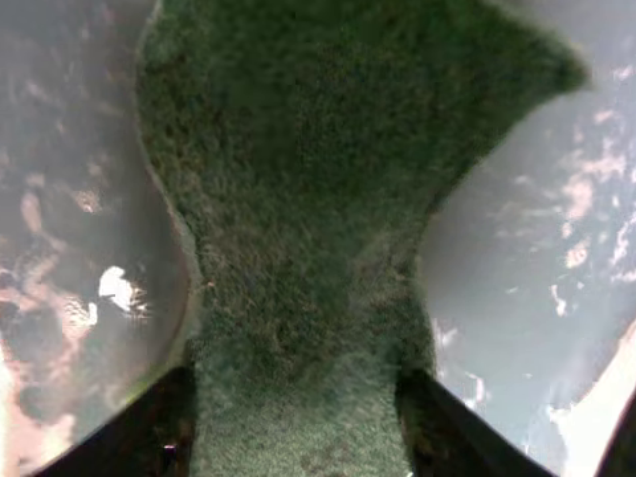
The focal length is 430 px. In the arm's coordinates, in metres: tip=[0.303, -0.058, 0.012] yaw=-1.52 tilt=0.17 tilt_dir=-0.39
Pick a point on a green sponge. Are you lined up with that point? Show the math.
Green sponge: pixel (309, 199)
Where the gripper would land: (293, 382)
Offset right in the picture ≈ 0.002 m
Offset up in the picture ≈ 0.042 m
Picture right, in the arm's axes = (cos(yaw), sin(yaw)) = (cos(-1.52), sin(-1.52)) = (0.051, -0.999)
Picture up, in the arm's axes = (-sin(yaw), cos(yaw)) = (0.999, 0.051)
Move = offset right × picture right + offset up × picture up = 0.002 × (0.051, -0.999) + 0.042 × (0.999, 0.051) = (0.042, 0.000) m
New position = tip + move = (0.303, -0.058) + (0.042, 0.000) = (0.345, -0.058) m
Length of the move = √(0.042² + 0.000²) = 0.042 m
Lined up (within 0.02 m)? 0.042 ≥ 0.02, so no
